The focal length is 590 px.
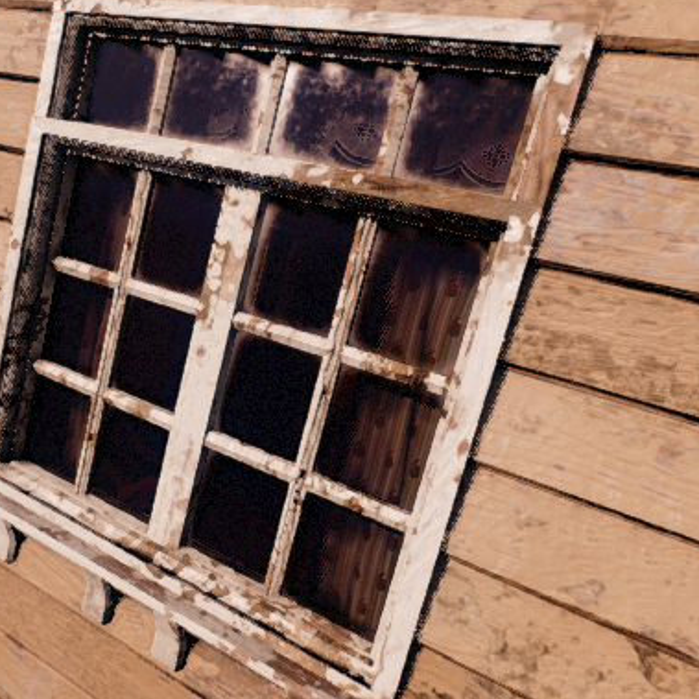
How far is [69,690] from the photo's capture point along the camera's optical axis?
5.63ft

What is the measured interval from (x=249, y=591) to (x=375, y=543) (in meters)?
0.35

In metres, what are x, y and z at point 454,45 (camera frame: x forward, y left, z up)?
(1.25, -0.21, 0.64)

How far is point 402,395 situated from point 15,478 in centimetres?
122

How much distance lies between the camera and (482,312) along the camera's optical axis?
4.04ft

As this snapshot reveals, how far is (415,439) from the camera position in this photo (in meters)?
1.51

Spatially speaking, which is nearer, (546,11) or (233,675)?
(546,11)

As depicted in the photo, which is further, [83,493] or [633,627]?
[83,493]

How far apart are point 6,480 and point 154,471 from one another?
2.03 meters

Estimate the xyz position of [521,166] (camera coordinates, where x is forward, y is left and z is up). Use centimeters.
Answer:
(124, -34, 37)

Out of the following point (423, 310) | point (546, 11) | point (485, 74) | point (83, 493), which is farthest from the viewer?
point (83, 493)

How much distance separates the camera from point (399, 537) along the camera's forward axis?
1.53 m

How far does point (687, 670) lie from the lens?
47.5 inches

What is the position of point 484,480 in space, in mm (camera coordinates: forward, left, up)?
(1300, -273, -274)

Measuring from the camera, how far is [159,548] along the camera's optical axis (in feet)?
5.23

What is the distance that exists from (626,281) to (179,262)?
12.5 ft

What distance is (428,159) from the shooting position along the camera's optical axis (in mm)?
1470

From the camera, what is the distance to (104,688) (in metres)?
1.66

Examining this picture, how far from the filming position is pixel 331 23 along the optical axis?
4.28 feet

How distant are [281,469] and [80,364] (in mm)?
815

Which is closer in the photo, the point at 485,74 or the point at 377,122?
the point at 485,74

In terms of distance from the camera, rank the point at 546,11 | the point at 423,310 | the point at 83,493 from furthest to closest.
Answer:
the point at 83,493, the point at 423,310, the point at 546,11

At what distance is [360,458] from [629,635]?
66 centimetres
